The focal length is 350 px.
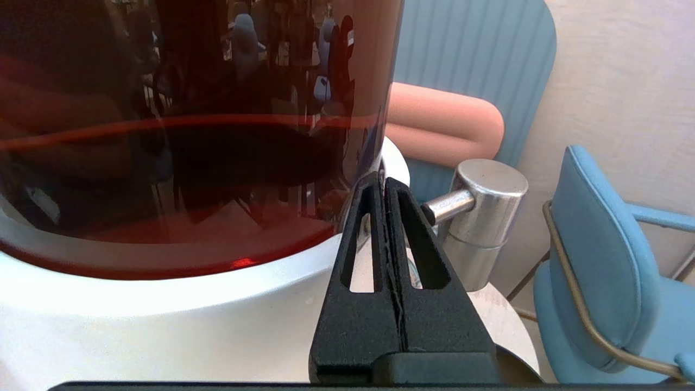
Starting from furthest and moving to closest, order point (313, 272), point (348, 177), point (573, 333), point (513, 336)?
point (573, 333)
point (513, 336)
point (348, 177)
point (313, 272)

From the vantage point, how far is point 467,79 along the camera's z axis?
0.932 metres

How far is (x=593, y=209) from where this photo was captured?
65.1 centimetres

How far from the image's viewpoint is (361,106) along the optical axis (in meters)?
0.138

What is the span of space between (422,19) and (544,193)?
0.619m

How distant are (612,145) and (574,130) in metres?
0.106

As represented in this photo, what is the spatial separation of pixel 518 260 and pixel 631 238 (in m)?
0.686

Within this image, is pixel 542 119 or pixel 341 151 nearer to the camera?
pixel 341 151

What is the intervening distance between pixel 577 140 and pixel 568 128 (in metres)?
0.046

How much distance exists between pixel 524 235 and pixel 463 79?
1.838 ft

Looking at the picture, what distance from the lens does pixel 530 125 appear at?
94.9cm

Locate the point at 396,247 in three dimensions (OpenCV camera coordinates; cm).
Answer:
(1.3, 1.3, 9.8)

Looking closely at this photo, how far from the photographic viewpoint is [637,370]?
25.64 inches

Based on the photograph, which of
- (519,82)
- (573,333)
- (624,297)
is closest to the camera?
(624,297)

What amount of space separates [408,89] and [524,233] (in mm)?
611

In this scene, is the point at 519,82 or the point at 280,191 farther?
the point at 519,82

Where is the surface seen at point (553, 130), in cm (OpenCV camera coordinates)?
(56.1, -19.2, 95.8)

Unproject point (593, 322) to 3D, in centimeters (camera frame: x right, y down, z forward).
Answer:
(45.2, 22.5, 64.4)

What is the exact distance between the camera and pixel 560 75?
887 mm

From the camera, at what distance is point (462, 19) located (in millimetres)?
866

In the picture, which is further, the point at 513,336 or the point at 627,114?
the point at 627,114

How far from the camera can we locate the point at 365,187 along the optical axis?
130 mm

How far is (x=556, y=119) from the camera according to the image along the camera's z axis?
94.1cm
